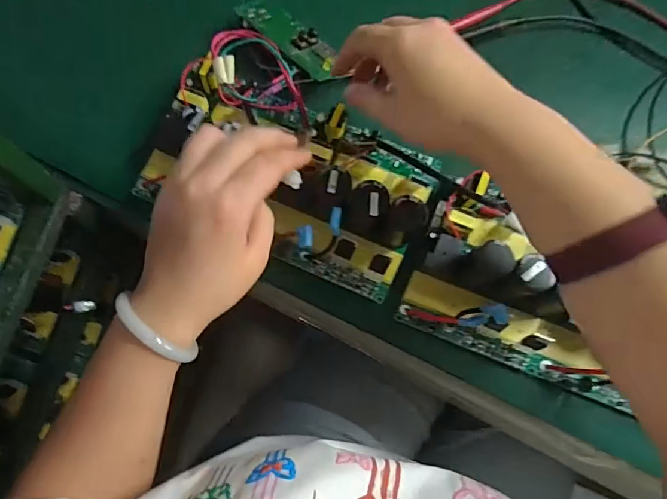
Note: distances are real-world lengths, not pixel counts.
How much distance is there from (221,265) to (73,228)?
0.977ft

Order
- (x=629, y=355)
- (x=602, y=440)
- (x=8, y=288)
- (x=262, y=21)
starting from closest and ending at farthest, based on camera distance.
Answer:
(x=629, y=355)
(x=8, y=288)
(x=602, y=440)
(x=262, y=21)

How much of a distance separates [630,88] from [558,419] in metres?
0.31

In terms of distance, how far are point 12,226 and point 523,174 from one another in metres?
0.39

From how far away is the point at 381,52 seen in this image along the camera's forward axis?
327mm

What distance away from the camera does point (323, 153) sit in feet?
1.34

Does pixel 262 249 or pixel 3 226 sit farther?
pixel 3 226

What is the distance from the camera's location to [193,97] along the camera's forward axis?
0.40 meters

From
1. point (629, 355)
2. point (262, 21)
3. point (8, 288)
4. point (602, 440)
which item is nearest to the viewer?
point (629, 355)

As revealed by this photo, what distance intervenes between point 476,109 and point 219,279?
0.18m

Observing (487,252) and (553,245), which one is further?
(487,252)

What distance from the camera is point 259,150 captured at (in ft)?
0.95

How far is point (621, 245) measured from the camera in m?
0.26

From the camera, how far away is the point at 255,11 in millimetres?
436

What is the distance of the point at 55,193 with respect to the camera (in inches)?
14.35

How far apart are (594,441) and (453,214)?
214 mm

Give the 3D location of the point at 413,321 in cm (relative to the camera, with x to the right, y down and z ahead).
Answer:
(6.5, 6.3, 39.7)

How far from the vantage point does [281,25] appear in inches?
17.40

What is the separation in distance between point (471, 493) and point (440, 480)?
19mm

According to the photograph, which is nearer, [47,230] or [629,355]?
[629,355]

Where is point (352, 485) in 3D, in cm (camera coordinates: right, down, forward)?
(1.0, 14.2, 26.5)

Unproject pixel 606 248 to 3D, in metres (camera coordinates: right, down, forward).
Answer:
(0.143, 0.002, 0.268)

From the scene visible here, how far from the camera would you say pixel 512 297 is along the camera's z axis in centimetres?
38.2
